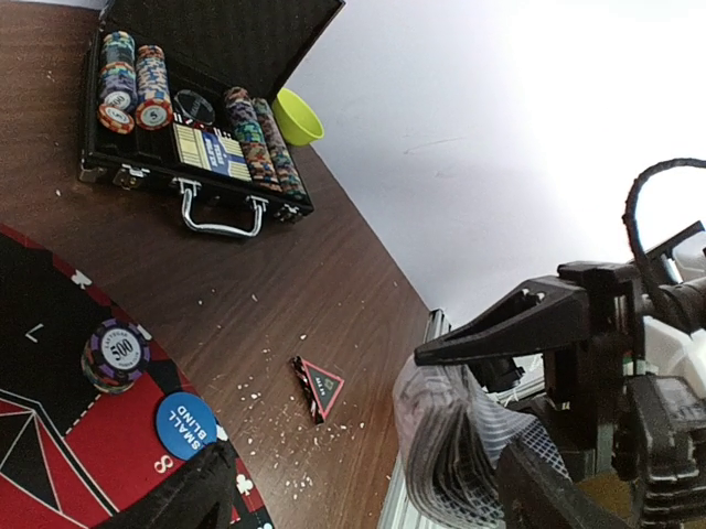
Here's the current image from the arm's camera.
which way to nudge the arm for the blue disc, left or right
Answer:
It's left for the blue disc.
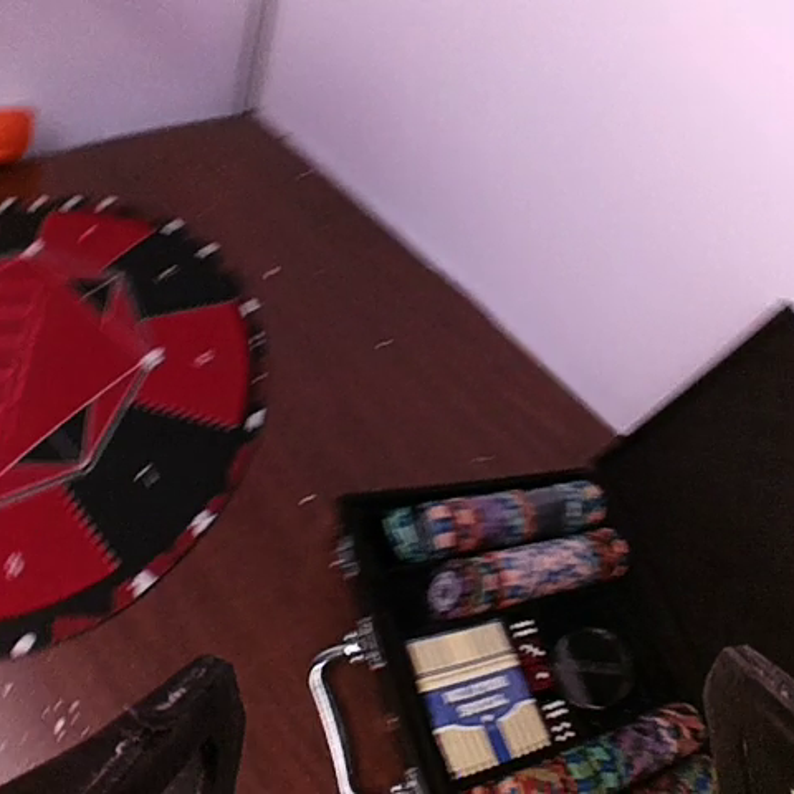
which way to nudge the arm for the black case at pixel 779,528, left or right
Answer:
It's right for the black case.
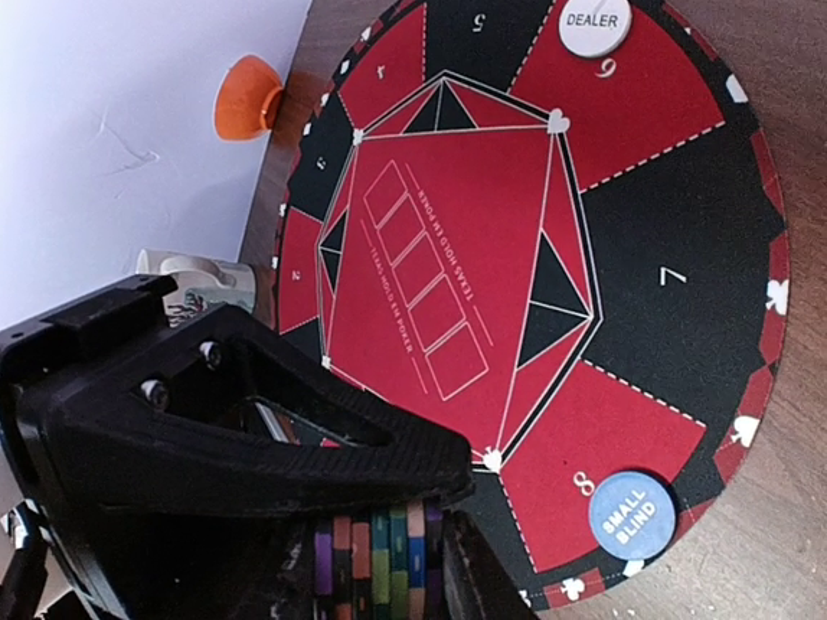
which way to nudge the arm for the white dealer disc at pixel 594,25, left or right
Answer:
It's right for the white dealer disc at pixel 594,25.
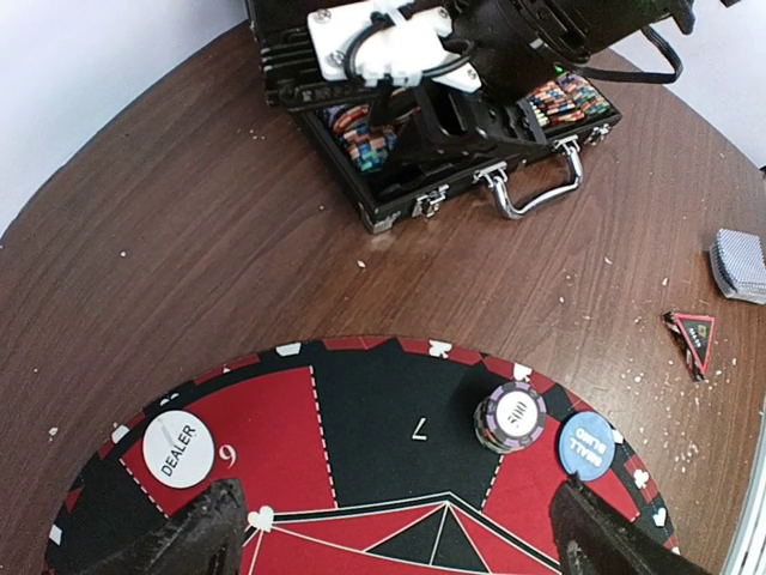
which way to nudge the arm for the blue disc, left or right
Answer:
It's right for the blue disc.
